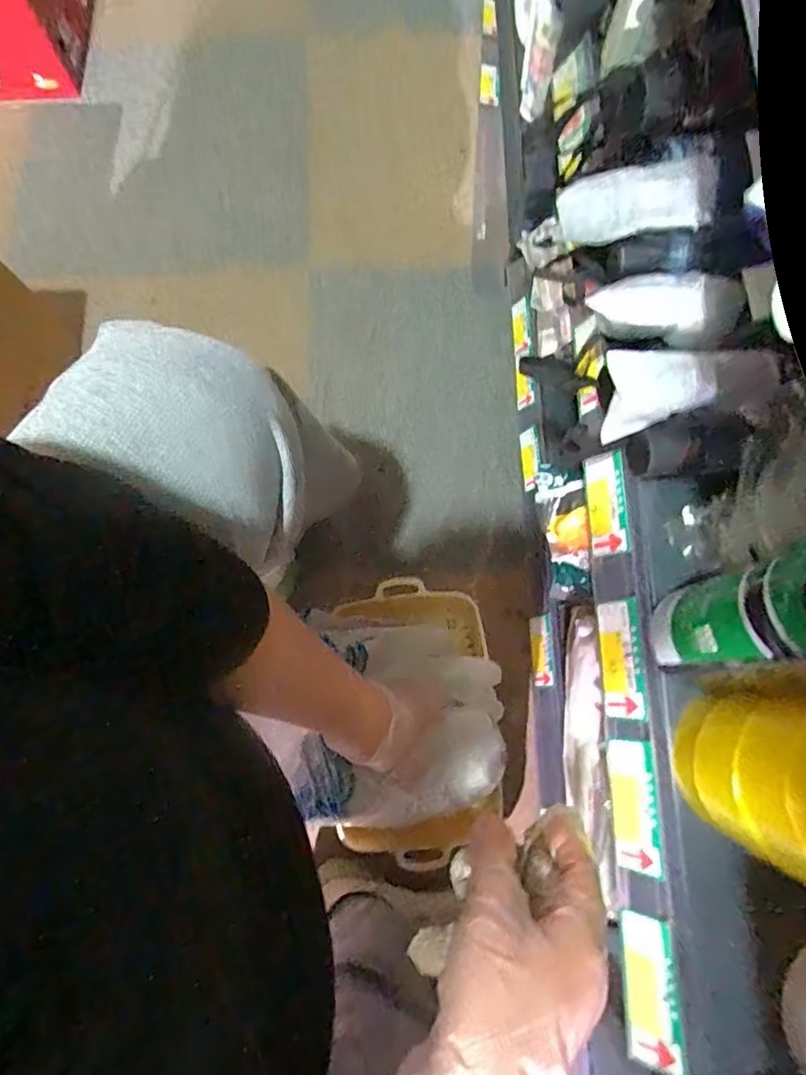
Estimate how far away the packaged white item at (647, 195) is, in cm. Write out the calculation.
Endpoints: (556, 216), (718, 188)
True size: about 11.1 cm
Apparent size = sqrt((718 - 556)^2 + (216 - 188)^2) = 164 px
Focal length: about 560 px
Distance = focal length * true size / apparent size = 560 * 11.1 / 164 = 37.9 cm
